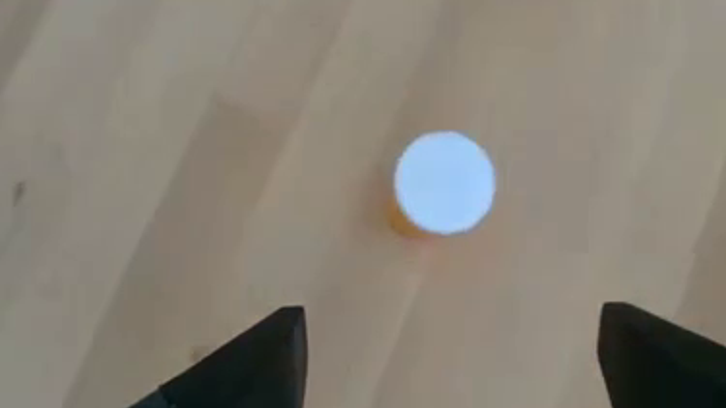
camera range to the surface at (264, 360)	80 mm
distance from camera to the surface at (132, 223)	298 mm
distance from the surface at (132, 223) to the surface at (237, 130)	67 mm
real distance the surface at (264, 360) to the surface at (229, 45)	275 mm
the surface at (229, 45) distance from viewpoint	329 mm
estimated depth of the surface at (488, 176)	263 mm
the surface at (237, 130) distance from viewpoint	316 mm
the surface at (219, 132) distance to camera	315 mm
